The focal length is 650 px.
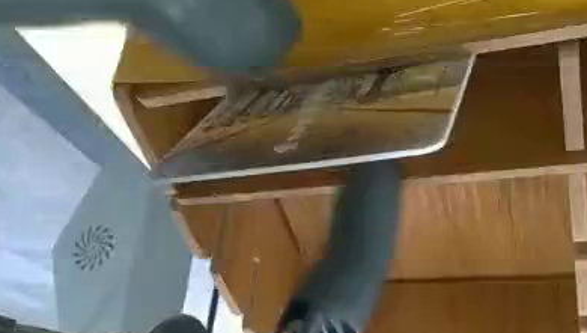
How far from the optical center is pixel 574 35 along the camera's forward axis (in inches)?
4.79

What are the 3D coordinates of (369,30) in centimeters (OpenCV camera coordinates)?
(1.5, -2.8, 13.8)

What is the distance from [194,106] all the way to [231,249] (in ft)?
0.156

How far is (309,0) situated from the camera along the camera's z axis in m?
0.149

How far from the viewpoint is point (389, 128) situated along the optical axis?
108 mm

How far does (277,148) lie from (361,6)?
4.4 cm

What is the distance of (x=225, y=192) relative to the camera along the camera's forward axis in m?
0.170

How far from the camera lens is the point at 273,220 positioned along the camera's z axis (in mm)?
230

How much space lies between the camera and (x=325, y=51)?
14.1 cm

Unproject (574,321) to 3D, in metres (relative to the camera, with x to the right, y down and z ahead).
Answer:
(0.091, 0.051, 0.212)

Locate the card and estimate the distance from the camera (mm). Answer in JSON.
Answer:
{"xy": [324, 116], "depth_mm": 121}

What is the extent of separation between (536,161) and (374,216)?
3.6cm

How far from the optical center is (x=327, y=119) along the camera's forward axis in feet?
0.392

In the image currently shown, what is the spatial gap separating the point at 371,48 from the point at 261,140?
34mm

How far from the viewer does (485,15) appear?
0.421 feet
